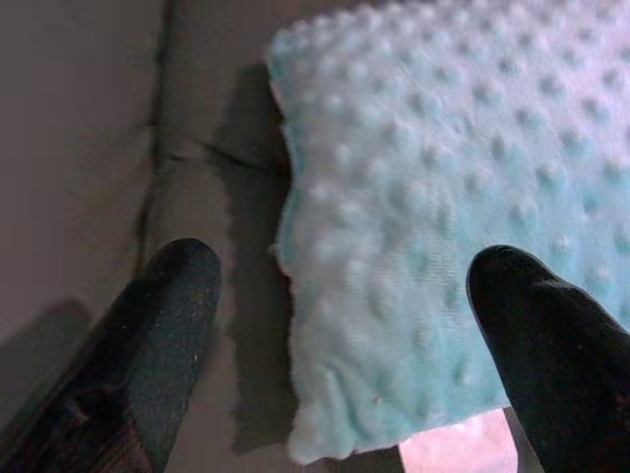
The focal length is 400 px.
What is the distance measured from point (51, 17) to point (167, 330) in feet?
0.615

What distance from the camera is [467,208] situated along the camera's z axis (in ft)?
0.534

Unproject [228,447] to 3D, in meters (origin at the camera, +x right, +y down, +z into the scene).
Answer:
(-0.042, 0.099, 0.186)

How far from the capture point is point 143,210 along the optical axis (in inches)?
8.78

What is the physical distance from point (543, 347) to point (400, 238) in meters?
0.090

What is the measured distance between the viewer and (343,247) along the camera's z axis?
0.167 metres

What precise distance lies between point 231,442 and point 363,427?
2.80 inches

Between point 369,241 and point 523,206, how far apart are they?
2.55 inches

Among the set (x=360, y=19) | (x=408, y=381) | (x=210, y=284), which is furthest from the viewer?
(x=360, y=19)

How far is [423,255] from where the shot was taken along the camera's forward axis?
0.521ft

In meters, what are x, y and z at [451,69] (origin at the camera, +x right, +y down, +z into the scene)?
(0.066, -0.084, 0.198)

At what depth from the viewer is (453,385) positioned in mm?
154

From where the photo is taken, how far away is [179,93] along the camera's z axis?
0.264 metres

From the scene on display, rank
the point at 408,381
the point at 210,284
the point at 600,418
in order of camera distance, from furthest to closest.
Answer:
the point at 408,381 → the point at 210,284 → the point at 600,418

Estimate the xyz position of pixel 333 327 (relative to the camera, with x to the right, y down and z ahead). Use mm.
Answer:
(6, 36, 157)

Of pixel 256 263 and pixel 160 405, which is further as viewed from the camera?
pixel 256 263

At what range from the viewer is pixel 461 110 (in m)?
0.184

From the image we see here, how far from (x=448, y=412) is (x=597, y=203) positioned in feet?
0.348

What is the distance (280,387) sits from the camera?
0.193 meters

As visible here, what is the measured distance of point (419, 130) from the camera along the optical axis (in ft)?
0.584

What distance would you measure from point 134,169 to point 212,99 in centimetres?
7.6

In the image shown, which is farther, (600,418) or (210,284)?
(210,284)
